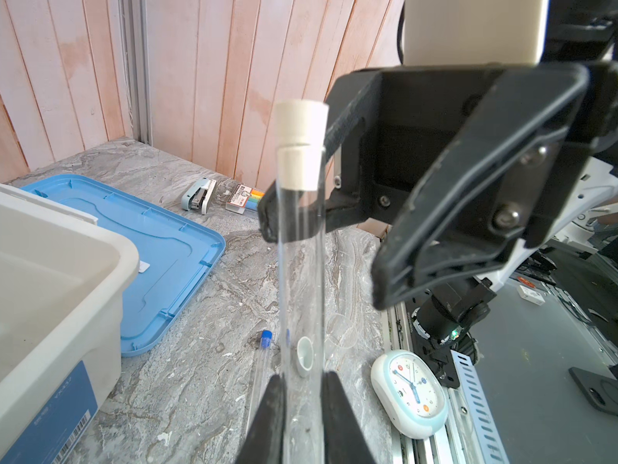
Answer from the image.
(1) distance camera the spot at pixel [148, 203]
A) 48.7 cm
B) 30.9 cm
C) 19.6 cm
D) 76.8 cm
Solution: A
(2) distance camera the spot at pixel [96, 436]
A) 24.5 cm
B) 45.7 cm
C) 85.2 cm
D) 158.7 cm
Solution: A
(3) distance camera the spot at pixel [291, 365]
A) 8.4 cm
B) 5.6 cm
Solution: A
(4) distance camera the spot at pixel [313, 347]
A) 5.1 cm
B) 8.4 cm
C) 3.1 cm
D) 13.8 cm
Solution: B
(5) distance camera the spot at pixel [576, 345]
A) 61.2 cm
B) 118.5 cm
Solution: A
(6) distance camera the spot at pixel [313, 199]
A) 3.9 cm
B) 29.6 cm
C) 15.1 cm
D) 7.7 cm
Solution: D
(7) Report the depth value at the spot at pixel [247, 437].
A) 6.5 cm
B) 3.5 cm
Solution: A
(8) Between the spot at pixel [313, 199] and the spot at pixel [313, 347], what's the distance?
A) 2.7 cm
B) 4.5 cm
C) 1.7 cm
D) 7.3 cm
Solution: B
